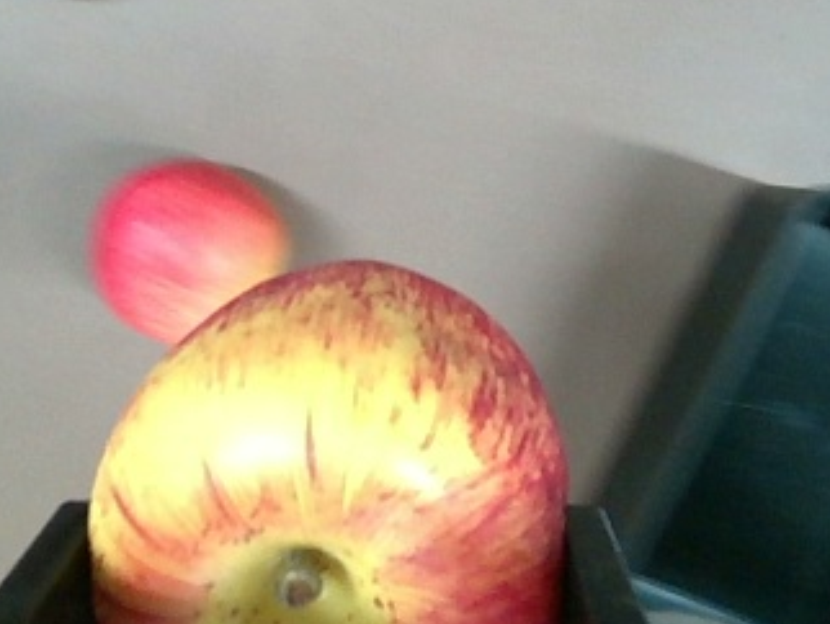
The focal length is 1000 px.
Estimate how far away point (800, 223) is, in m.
0.339
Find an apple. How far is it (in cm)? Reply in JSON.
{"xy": [328, 491], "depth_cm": 12.7}
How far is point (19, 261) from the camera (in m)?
0.469
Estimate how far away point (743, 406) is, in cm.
45.0
